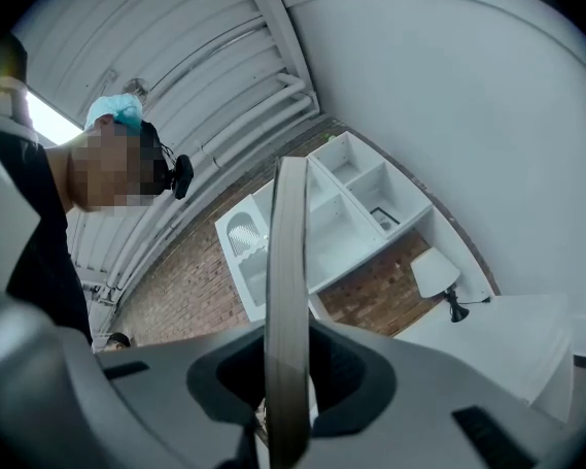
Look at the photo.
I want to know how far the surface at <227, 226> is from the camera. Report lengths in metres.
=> 0.9 m.
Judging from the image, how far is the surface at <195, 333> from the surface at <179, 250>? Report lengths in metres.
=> 0.9 m.
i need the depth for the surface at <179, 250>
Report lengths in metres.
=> 1.5 m.
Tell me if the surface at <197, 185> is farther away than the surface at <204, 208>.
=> No.
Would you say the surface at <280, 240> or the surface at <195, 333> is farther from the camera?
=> The surface at <195, 333>.
